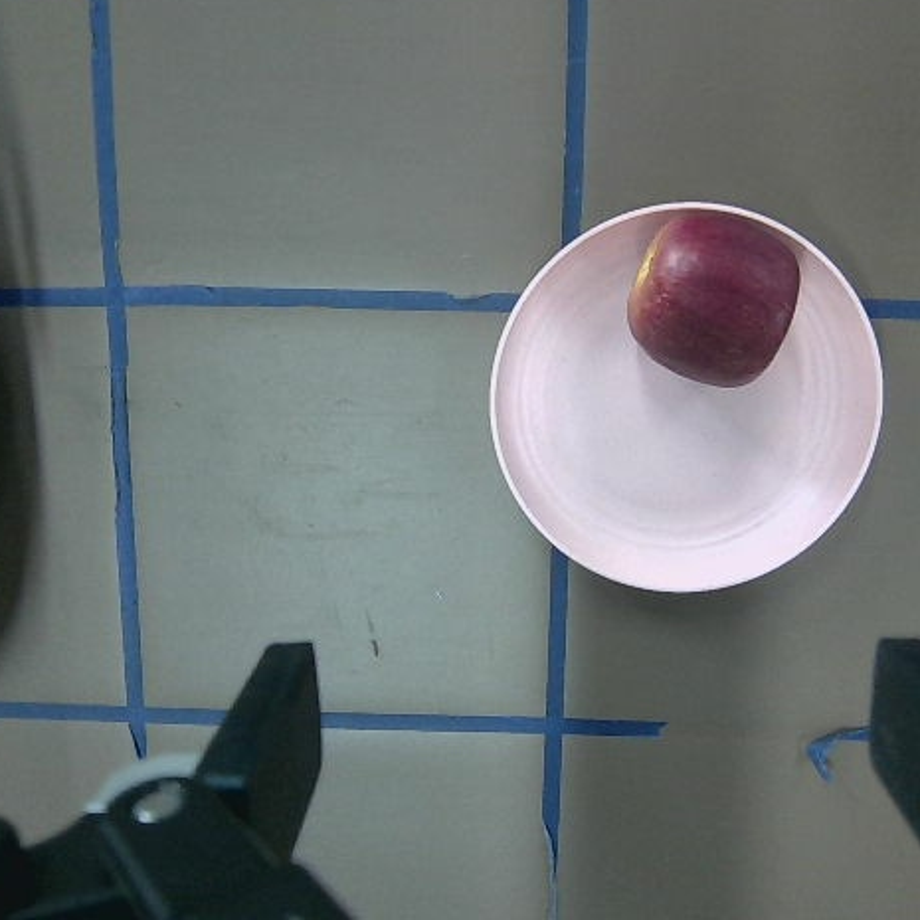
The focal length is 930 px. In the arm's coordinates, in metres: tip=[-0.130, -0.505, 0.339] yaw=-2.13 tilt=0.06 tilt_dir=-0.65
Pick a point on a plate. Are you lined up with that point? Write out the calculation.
Plate: at (671, 483)
Going straight down, the gripper lands at: (559, 423)
Error right in the picture ≈ 0.060 m
Error up in the picture ≈ -0.033 m
Picture right, in the arm's axes = (cos(yaw), sin(yaw)) = (cos(-2.13), sin(-2.13)) = (-0.531, -0.848)
Picture up, in the arm's axes = (-sin(yaw), cos(yaw)) = (0.848, -0.531)
Move = error right × picture right + error up × picture up = 0.060 × (-0.531, -0.848) + (-0.033) × (0.848, -0.531) = (-0.060, -0.033) m
New position = tip + move = (-0.130, -0.505) + (-0.060, -0.033) = (-0.190, -0.538) m
Length of the move = √((-0.060)² + (-0.033)²) = 0.068 m
Lined up (within 0.02 m)? 0.068 ≥ 0.02, so no
